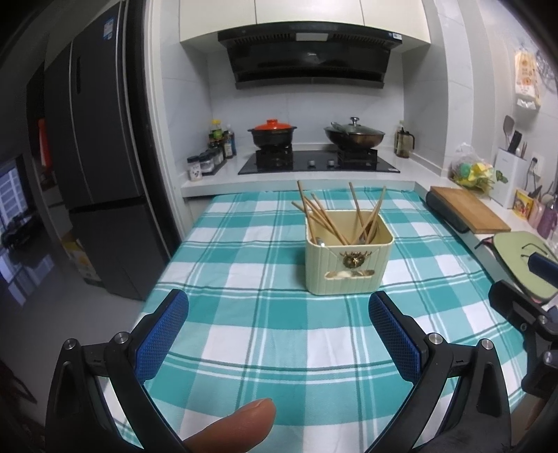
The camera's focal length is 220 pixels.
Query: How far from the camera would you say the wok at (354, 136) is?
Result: 86.8 centimetres.
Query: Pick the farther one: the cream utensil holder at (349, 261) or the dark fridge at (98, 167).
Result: The dark fridge.
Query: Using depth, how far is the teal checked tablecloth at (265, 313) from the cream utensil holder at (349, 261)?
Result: 18.2 centimetres.
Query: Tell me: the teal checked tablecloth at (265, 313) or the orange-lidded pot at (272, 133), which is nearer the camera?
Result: The teal checked tablecloth.
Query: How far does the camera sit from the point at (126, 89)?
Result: 55.8 centimetres.
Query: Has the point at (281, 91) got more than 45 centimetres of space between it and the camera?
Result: Yes.
